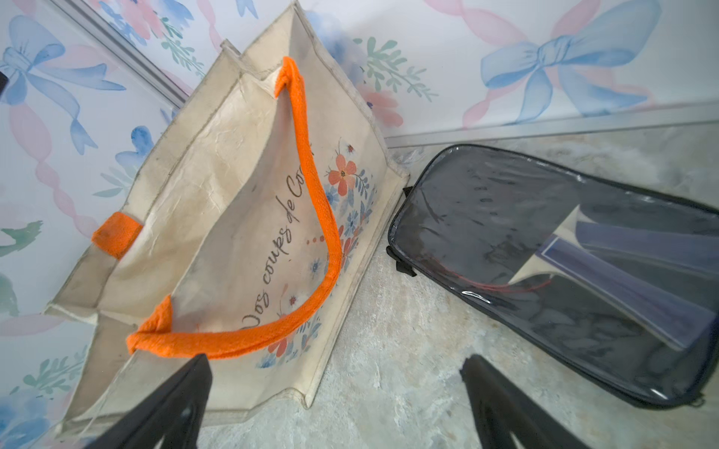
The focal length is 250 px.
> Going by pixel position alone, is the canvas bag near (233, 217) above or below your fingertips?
above
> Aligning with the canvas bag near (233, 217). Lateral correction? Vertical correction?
left: 7.4 cm, then up: 1.7 cm
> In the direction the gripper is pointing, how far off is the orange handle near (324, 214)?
approximately 14.1 cm
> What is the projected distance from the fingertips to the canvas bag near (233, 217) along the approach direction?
approximately 8.7 cm
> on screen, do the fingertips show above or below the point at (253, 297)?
below
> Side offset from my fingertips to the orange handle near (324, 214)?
left: 1.9 cm
